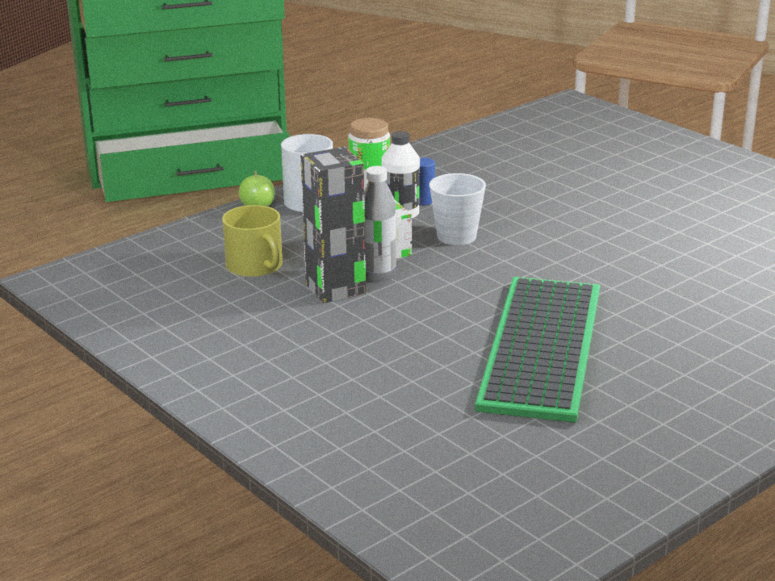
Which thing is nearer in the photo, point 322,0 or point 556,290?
point 556,290

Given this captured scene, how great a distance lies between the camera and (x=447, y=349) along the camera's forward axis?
1.896 meters

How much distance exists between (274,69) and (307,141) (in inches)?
69.96

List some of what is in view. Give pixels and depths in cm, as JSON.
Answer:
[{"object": "box", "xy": [333, 223], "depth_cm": 196.2}]

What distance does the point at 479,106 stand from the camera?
183.07 inches

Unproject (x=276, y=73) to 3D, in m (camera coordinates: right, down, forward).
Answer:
(-0.329, -0.643, 4.053)

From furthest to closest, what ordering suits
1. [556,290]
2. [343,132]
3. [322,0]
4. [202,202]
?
[322,0] → [343,132] → [202,202] → [556,290]

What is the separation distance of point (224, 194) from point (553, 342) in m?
2.289

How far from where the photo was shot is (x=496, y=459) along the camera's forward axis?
1.662 m

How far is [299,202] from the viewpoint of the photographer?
7.518ft

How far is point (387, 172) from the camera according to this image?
7.338 ft

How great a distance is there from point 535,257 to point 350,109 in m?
2.581

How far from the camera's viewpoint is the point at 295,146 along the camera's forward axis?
232.3cm

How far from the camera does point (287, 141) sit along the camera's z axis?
230.7 centimetres

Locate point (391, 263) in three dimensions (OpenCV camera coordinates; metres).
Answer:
(0.005, -0.041, 2.068)

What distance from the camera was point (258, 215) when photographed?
7.009 feet

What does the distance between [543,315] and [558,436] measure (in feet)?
0.916

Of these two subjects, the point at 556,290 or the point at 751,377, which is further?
the point at 556,290
